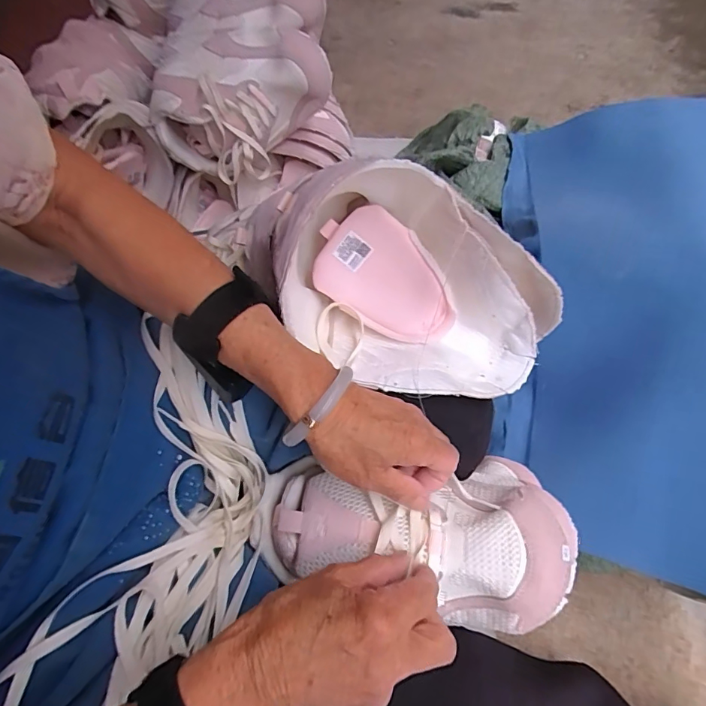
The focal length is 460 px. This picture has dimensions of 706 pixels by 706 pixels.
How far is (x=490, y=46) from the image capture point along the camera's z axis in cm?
113.7

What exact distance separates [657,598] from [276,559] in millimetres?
599

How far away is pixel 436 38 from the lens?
49.41 inches

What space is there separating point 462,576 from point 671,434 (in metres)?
0.404

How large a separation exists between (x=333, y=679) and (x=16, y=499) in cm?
19.8

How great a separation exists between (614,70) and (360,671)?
4.737 feet

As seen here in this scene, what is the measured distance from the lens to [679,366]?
0.578 m

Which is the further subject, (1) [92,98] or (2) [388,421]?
(1) [92,98]

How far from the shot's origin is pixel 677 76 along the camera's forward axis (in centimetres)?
115.9

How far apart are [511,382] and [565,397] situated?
0.291m

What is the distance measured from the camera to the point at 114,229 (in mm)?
283

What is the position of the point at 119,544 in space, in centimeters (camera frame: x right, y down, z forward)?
(-16.6, 13.6, 32.7)

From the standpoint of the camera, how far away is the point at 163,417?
36.5cm

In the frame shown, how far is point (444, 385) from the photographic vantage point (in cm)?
35.5

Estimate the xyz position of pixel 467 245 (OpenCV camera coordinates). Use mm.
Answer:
(87, -82, 350)

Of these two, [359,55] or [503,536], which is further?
[359,55]

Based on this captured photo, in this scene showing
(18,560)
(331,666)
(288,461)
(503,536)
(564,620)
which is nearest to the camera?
(331,666)

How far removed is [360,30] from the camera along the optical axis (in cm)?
126.5

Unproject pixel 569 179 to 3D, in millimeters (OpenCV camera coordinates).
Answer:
(354, -284, 750)

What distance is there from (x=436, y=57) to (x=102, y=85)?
933mm

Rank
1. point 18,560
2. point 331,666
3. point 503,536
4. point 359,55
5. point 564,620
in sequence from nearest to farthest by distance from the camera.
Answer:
point 331,666 < point 18,560 < point 503,536 < point 564,620 < point 359,55

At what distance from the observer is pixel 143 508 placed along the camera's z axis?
1.116 ft

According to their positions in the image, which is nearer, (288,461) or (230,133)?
(288,461)
